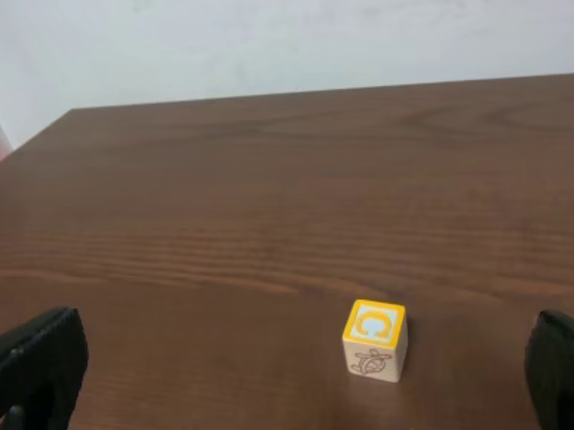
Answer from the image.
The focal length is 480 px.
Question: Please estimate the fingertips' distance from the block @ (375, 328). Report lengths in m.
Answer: Around 0.181 meters

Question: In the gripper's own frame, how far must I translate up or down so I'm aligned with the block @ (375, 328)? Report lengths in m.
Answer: 0.124 meters down

